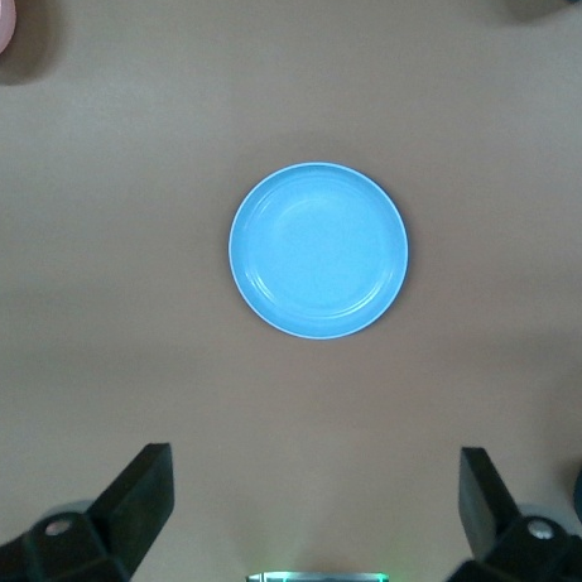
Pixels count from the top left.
Question: On which side, left or right, of the fingers is the blue plate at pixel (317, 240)?
Answer: left

Question: Would a 0.8 m advance of the TCP along its approach vector fall short of the blue plate? Yes or no?
Answer: no

